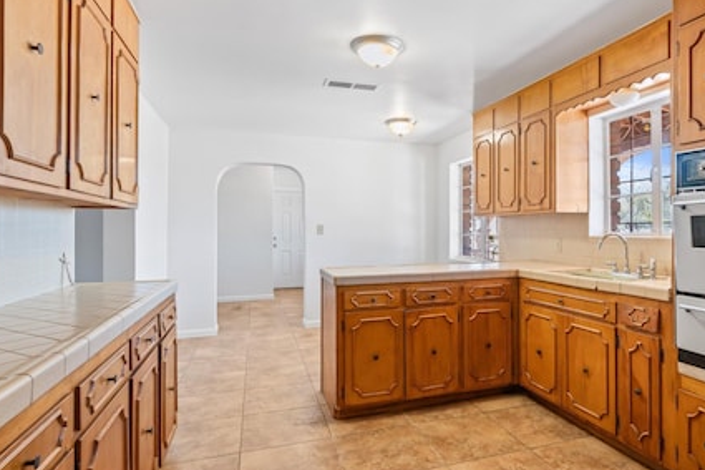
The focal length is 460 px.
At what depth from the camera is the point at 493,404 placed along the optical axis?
122 inches

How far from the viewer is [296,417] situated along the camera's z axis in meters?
3.05

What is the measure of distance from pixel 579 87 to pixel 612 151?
24.8 inches

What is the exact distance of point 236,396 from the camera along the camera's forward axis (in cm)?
350

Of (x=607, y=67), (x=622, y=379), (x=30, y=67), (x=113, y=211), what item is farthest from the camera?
(x=113, y=211)

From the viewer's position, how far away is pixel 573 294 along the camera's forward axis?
8.62 feet

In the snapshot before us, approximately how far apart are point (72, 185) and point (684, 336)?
264 cm

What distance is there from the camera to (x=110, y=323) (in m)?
1.56

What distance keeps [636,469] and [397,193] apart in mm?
4590

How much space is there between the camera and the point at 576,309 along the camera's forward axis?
103 inches

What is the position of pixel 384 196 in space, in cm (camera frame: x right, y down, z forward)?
(47, -52, 628)

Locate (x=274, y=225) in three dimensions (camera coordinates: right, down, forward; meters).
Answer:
(-1.47, -0.19, 9.26)

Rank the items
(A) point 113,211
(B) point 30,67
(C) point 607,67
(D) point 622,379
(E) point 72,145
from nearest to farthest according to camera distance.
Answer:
(B) point 30,67 < (E) point 72,145 < (D) point 622,379 < (C) point 607,67 < (A) point 113,211

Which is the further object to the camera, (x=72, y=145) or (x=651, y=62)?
(x=651, y=62)

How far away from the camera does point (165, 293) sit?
2430 mm

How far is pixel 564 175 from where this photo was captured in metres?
3.31

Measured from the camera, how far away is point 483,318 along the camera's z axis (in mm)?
3120

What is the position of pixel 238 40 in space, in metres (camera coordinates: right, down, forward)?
(-0.71, -1.25, 3.07)

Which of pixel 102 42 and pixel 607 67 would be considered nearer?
pixel 102 42

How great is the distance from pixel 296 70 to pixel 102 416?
2789mm

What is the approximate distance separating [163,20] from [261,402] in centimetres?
253

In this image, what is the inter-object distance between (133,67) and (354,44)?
130 centimetres

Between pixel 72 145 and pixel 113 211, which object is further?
pixel 113 211
